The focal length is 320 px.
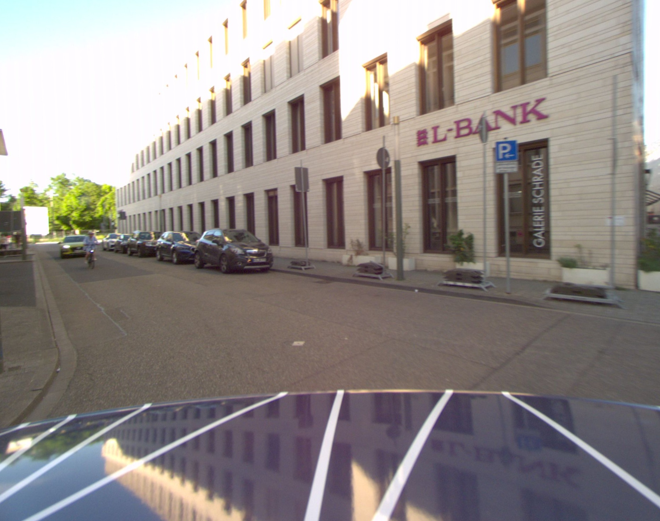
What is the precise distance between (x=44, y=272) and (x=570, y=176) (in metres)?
21.2

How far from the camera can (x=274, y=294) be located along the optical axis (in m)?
8.44

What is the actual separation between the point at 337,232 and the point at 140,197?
34516 mm

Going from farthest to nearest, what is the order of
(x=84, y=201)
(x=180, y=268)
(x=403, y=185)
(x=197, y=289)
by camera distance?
(x=84, y=201) → (x=180, y=268) → (x=403, y=185) → (x=197, y=289)

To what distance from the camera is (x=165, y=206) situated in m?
30.5

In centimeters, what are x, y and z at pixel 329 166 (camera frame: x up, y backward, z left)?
(398, -1324, 2)

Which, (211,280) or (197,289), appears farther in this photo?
(211,280)

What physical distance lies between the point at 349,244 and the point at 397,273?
426 cm

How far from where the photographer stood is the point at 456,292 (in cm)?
766

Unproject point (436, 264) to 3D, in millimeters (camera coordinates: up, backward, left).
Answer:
(-90, -10032, -3359)

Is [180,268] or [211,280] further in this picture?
[180,268]

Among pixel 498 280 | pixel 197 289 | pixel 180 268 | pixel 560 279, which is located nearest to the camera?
pixel 560 279

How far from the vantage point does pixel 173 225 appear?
1182 inches

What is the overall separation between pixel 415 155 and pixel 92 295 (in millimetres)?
10378

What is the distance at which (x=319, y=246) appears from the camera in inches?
558

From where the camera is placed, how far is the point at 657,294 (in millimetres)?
6350

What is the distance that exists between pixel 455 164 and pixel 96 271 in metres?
15.5

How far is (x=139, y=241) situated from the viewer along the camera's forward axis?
2032 centimetres

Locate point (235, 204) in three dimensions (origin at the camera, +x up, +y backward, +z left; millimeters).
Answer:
(3508, -19955, 5869)

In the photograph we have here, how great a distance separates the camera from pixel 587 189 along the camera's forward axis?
6.95 m

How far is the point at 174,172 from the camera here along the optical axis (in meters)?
28.0

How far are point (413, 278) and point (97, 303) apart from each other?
852 cm

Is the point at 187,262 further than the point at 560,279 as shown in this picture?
Yes
